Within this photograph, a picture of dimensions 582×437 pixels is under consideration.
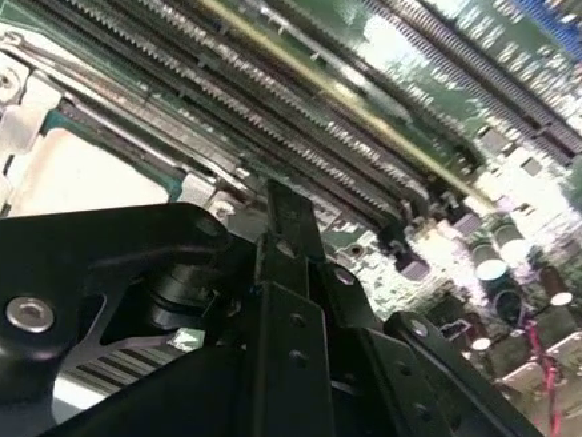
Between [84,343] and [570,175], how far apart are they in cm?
14.1

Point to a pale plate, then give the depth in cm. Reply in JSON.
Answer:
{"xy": [80, 183], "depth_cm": 15.2}

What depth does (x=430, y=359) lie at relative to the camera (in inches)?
4.33

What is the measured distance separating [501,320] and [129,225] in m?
0.139

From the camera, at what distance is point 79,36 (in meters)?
0.134

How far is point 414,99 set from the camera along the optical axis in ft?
0.477

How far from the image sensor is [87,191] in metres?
0.153

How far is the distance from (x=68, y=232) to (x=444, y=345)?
0.081 meters

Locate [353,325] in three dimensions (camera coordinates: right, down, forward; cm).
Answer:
(1.3, 2.2, 10.8)

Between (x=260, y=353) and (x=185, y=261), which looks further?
(x=185, y=261)

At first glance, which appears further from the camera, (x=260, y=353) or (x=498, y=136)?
(x=498, y=136)

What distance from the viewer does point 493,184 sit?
0.522 feet

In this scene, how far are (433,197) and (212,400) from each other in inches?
3.90

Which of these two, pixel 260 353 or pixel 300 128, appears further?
pixel 300 128

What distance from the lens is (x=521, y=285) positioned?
0.591ft

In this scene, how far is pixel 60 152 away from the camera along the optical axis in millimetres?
146

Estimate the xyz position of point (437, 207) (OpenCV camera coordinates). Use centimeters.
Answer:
(4.1, -0.3, 15.2)

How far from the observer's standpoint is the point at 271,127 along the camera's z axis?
5.89 inches
